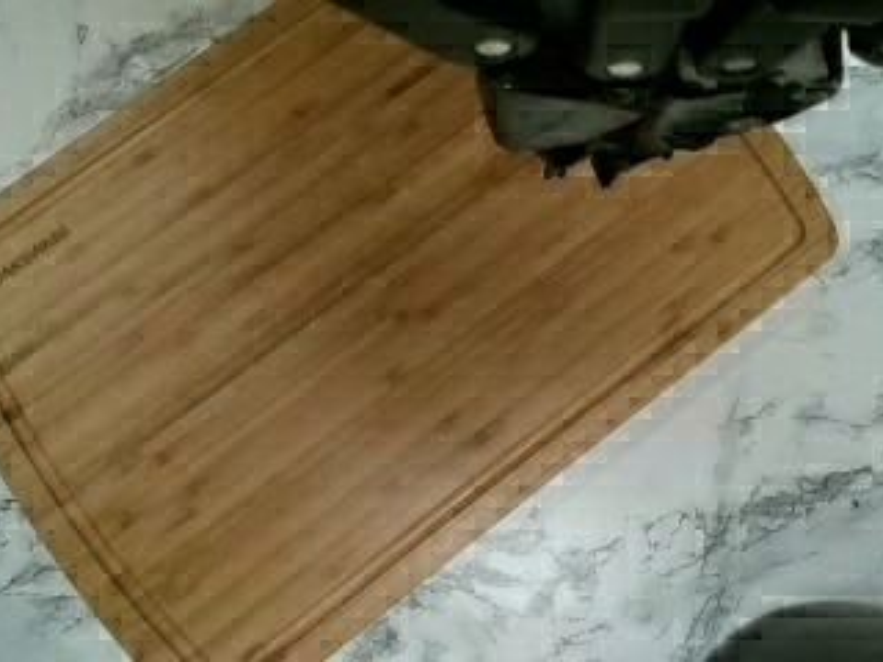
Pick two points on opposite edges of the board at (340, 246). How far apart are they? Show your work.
Actual size ≈ 29.4 cm
Edges: (198, 56), (527, 495)
Size in pixels = √((527 − 198)² + (495 − 56)²) = 549 px
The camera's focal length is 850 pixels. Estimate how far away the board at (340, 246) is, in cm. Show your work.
Distance from the camera = focal length × actual size / size in pixels = 850 × 29.4 / 549 = 45.5 cm
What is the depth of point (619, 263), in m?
0.43
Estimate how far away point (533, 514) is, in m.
0.43
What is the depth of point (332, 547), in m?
0.41
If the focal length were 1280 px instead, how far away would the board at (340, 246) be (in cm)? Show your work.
Distance from the camera = focal length × actual size / size in pixels = 1280 × 29.4 / 549 = 68.5 cm
